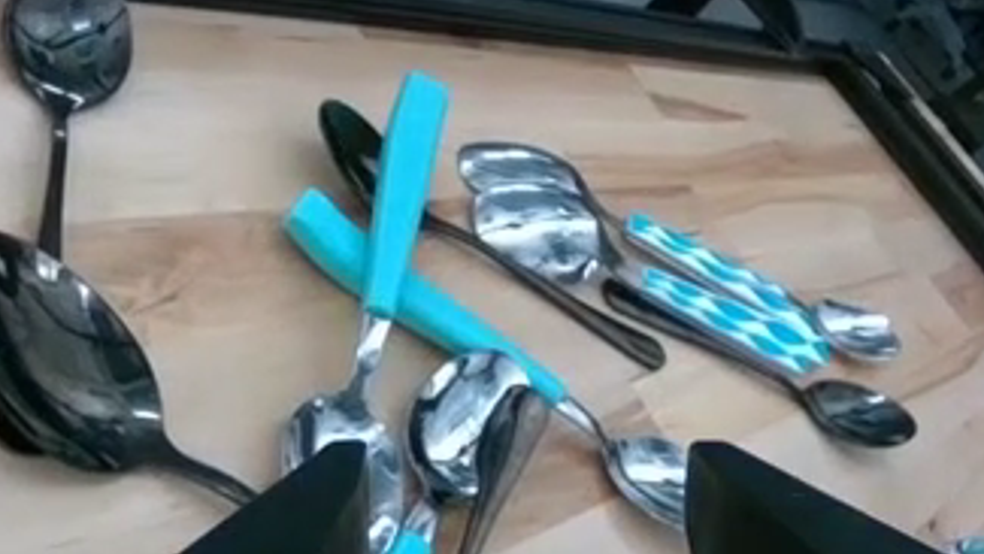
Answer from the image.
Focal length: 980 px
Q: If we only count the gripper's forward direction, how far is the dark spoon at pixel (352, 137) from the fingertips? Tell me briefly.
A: About 24.2 centimeters, forward only.
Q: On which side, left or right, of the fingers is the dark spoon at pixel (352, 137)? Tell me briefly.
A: Left, no doubt.
